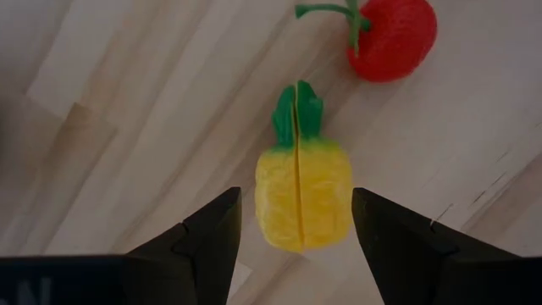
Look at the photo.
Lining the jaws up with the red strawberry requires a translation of 40 mm right and 62 mm up.
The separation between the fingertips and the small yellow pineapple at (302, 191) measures 8 mm.
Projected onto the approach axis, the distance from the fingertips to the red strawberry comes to 28 mm.
